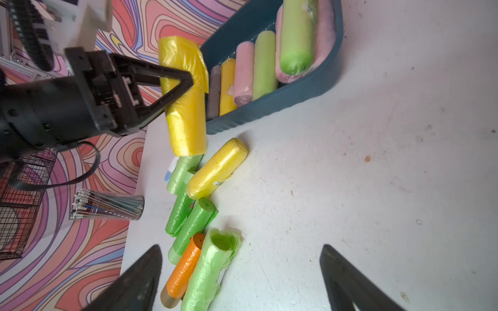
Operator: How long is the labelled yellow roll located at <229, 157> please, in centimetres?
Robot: approximately 16.1 cm
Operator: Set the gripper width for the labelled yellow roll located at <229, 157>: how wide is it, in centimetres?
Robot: approximately 5.0 cm
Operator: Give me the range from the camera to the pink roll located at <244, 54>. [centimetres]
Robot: approximately 37.1 cm
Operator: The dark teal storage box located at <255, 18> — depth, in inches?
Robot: approximately 15.5 in
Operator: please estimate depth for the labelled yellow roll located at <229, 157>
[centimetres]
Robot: approximately 34.3 cm
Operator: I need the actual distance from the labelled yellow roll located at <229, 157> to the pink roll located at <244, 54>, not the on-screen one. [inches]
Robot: approximately 8.2 in
